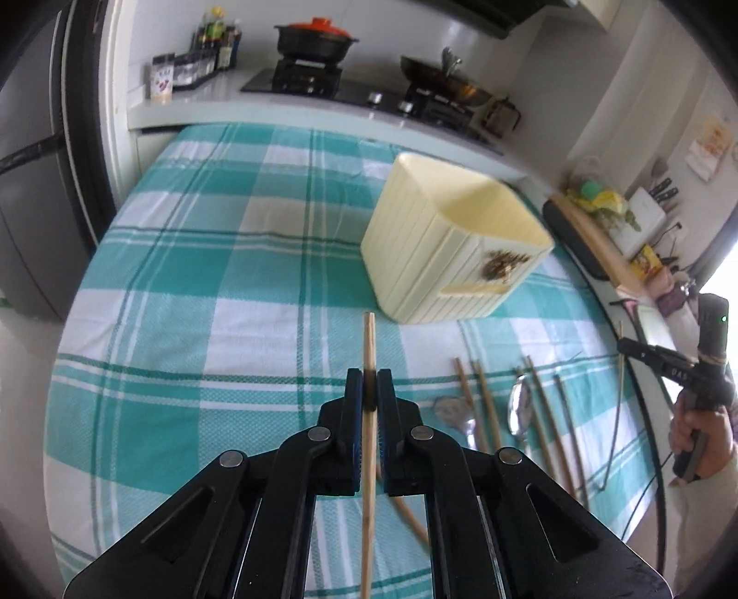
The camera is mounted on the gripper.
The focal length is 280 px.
Q1. If I'm looking through this camera, how far away is point column 569, row 340? No need to be exact.
A1. Approximately 37 cm

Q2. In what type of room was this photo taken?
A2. A kitchen

Q3. distance from camera to the teal plaid tablecloth seen at column 185, row 286? No need to be exact.
A3. Approximately 23 cm

Q4. Distance, the teal plaid tablecloth seen at column 185, row 286 to point column 555, row 140? No need to be exact.
A4. Approximately 116 cm

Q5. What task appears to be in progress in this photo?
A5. The gripper appears to be picking up chopsticks, possibly to place them in a container.

Q6. How far apart are point column 562, row 249 and point column 271, row 180 in real space, point to point? No need to be exact.
A6. Approximately 66 cm

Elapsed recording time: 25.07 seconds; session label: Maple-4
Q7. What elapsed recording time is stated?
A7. 25.07 seconds

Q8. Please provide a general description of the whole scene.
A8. A black gripper holds a thin wooden stick above a table covered with a checked cloth, on which a cream container, several more sticks and some spoons are placed. Behind the table, a counter holds a stove with cookware and a group of bottles and jars. At the right, a person's hand holds another black handheld device.

